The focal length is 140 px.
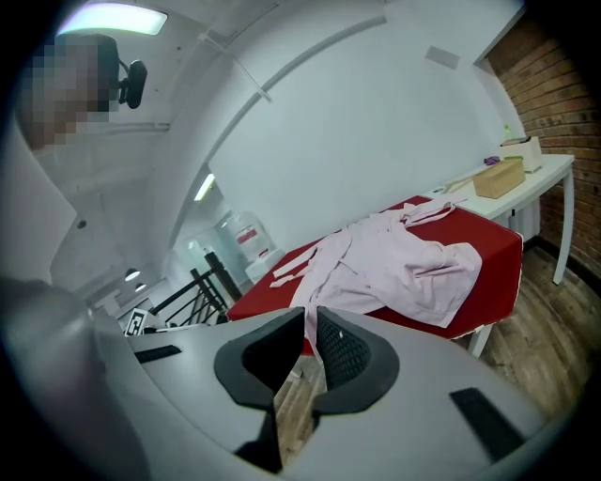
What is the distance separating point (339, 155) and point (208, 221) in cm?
392.7

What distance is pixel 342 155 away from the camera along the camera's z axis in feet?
2.89

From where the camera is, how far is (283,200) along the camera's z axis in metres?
1.18

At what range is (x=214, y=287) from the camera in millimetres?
2096

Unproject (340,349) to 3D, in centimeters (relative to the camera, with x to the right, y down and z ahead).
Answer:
(2.0, 6.5, 7.0)

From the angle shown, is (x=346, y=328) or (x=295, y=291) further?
(x=295, y=291)

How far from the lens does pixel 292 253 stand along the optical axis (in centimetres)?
122.7

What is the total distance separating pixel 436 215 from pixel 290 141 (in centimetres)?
105.7

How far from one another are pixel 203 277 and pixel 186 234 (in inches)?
96.99

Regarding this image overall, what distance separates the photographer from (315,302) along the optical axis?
1.327 feet

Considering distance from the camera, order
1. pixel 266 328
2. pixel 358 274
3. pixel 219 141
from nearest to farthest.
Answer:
pixel 266 328
pixel 358 274
pixel 219 141

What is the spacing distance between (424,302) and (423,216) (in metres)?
0.40

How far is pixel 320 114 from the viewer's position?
815 mm

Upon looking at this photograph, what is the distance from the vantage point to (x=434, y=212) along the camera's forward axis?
456 millimetres

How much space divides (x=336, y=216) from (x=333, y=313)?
3.316 ft

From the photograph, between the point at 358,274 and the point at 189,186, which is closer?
the point at 358,274

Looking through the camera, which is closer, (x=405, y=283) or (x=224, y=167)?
(x=405, y=283)

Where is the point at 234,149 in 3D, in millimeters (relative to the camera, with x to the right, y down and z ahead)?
(-708, -878, 1178)

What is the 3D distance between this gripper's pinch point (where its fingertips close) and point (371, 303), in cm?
27.9

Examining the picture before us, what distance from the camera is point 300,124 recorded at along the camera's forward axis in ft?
2.92

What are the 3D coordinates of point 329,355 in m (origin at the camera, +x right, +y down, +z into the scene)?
(0.015, 0.079, 0.079)

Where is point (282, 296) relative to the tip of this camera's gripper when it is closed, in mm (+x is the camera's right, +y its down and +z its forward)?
(-95, 190, 465)

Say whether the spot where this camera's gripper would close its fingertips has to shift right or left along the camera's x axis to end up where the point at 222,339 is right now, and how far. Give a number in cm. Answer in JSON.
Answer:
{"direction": "left", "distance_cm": 3.4}

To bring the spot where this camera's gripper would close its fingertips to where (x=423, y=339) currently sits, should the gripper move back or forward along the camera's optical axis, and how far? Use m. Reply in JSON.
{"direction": "back", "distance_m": 0.055}

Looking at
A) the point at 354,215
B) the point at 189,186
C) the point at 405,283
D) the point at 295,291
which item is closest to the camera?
the point at 405,283

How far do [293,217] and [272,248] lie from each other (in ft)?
1.20

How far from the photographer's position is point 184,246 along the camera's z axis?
325.9 cm
